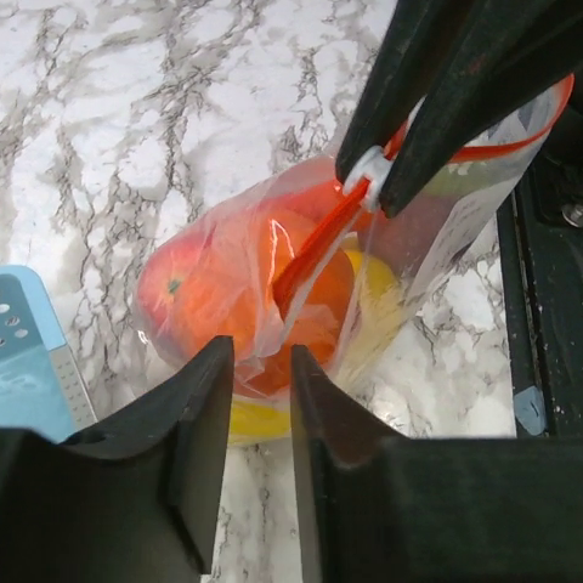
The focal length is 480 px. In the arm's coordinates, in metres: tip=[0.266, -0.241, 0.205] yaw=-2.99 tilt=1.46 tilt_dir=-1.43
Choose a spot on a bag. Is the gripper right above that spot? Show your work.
Bag: pixel (324, 255)
Going straight down, the gripper lands at: (252, 487)
Gap right in the picture ≈ 0.017 m
Gap up in the picture ≈ 0.015 m
Picture right, in the arm's axes = (cos(yaw), sin(yaw)) = (cos(-2.99), sin(-2.99)) = (-0.989, -0.151)
Picture up, in the arm's axes = (-sin(yaw), cos(yaw)) = (0.151, -0.989)
Move = gap right × picture right + gap up × picture up = 0.017 × (-0.989, -0.151) + 0.015 × (0.151, -0.989) = (-0.015, -0.017) m
Target = tip + move = (0.266, -0.241) + (-0.015, -0.017) = (0.251, -0.258) m
Length of the move = √((-0.015)² + (-0.017)²) = 0.023 m
Lined up (within 0.02 m)? 0.023 ≥ 0.02, so no
